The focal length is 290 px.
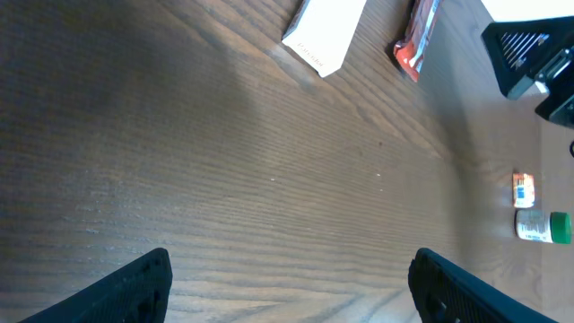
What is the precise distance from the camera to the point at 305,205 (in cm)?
25.7

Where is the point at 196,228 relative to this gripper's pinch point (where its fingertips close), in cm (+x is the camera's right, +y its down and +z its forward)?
(-6.1, 1.1, 9.9)

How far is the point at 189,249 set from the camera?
19.1cm

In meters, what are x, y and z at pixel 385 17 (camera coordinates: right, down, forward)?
(0.115, -0.174, 0.348)

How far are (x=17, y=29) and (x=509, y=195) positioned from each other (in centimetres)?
81.1

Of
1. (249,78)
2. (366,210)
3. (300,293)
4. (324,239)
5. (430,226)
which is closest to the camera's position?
(249,78)

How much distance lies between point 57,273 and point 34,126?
0.246 feet

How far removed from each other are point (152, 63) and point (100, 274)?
127 mm

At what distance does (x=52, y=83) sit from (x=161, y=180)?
75 millimetres

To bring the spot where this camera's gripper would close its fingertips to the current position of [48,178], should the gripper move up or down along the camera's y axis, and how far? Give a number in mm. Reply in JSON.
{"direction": "up", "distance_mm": 25}

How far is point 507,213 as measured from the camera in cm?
62.2

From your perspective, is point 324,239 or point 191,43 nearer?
point 191,43

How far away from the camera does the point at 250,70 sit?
0.226m

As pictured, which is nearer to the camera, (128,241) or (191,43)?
(128,241)

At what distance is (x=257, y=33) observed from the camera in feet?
0.758

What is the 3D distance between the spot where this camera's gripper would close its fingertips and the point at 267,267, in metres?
0.144

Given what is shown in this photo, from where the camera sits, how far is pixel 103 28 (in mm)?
164

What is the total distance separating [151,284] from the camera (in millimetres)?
85

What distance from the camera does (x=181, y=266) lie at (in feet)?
0.614

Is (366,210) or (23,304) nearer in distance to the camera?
(23,304)

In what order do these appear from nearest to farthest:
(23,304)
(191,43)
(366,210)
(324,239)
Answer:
(23,304), (191,43), (324,239), (366,210)

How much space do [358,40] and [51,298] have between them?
32.5cm

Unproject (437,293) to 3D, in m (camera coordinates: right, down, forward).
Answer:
(0.041, 0.037, 0.080)

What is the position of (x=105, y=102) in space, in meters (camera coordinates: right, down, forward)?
(-0.104, -0.033, 0.164)

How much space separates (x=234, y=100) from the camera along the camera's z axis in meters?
0.216

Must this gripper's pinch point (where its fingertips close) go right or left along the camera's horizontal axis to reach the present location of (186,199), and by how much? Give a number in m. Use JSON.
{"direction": "left", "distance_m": 0.066}

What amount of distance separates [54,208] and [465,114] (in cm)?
55.7
